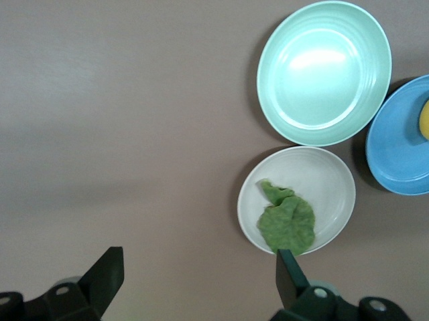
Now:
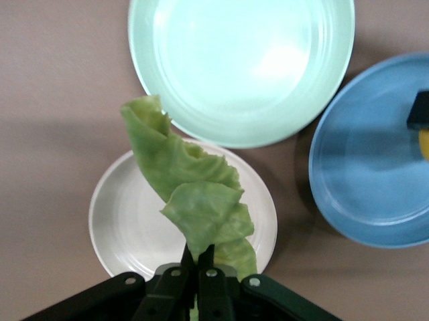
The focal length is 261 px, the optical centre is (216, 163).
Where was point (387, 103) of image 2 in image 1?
[411, 107]
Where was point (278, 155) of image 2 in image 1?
[344, 145]
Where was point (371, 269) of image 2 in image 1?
[399, 211]
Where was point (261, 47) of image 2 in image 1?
[337, 79]
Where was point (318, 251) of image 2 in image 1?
[367, 203]
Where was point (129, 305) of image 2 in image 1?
on the gripper
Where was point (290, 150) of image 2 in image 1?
[351, 141]
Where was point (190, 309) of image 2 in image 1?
on the gripper
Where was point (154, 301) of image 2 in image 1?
on the gripper
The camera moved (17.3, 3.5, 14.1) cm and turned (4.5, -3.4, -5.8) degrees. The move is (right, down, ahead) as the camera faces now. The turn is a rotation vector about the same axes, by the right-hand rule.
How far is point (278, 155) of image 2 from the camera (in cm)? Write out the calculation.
Match in image 1: (344, 145)
Lens distortion: small
Corrected for the turn = (344, 145) rotated by (-4.5, 3.4, 5.8) degrees = (364, 179)
Shift in x = 364 - 278 = 86 px
Pixels from centre = 364 - 216 = 148 px
Depth = (focal length * move right - pixels from centre * move ahead) / shift = (261 * 17.3 - 148 * 14.1) / 86 = (4515.3 - 2086.8) / 86 = 2428.5 / 86 = 28.2 cm
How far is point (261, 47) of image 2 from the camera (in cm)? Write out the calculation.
Match in image 1: (337, 79)
Lens distortion: small
Corrected for the turn = (337, 79) rotated by (-4.5, 3.4, 5.8) degrees = (361, 112)
Shift in x = 361 - 261 = 100 px
Pixels from centre = 361 - 216 = 145 px
Depth = (focal length * move right - pixels from centre * move ahead) / shift = (261 * 17.3 - 145 * 14.1) / 100 = (4515.3 - 2044.5) / 100 = 2470.8 / 100 = 24.7 cm
